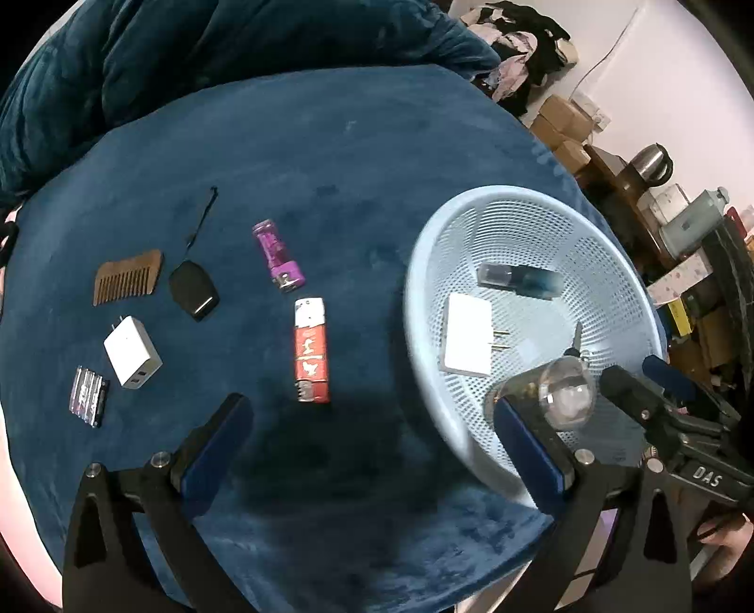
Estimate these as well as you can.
<question>How long would a straight line from the wooden comb @ (126, 277) to the black fob @ (194, 290) be, in inches? A rough figure will do. Just the number.</question>
<answer>4</answer>
<question>What distance separates the wooden comb @ (126, 277) from the camera, in inches? A rough figure will do. Just the number.</question>
<answer>8</answer>
<question>Using depth, how far is the purple lighter @ (278, 255) from the red lighter @ (310, 349), in inches? A rough figure will do. Just the number.</question>
<answer>4</answer>
<question>Work out whether the white charger @ (132, 352) or the black fob @ (194, 290) is the more distant one.</question>
<answer>black fob</answer>
<question>Estimate the distance between the camera and the purple lighter @ (278, 255). [inches] A rough figure will do. Just the number.</question>
<answer>9</answer>
